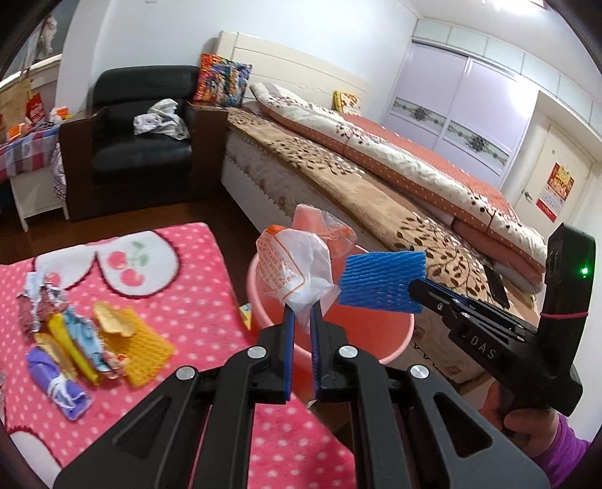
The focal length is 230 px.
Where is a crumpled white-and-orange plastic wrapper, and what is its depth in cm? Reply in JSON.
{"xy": [291, 271], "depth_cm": 12.0}
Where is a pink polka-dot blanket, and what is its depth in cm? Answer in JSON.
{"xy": [187, 301], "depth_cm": 23.7}
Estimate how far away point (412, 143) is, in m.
1.497
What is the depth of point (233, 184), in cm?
113.8
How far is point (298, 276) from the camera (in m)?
0.120
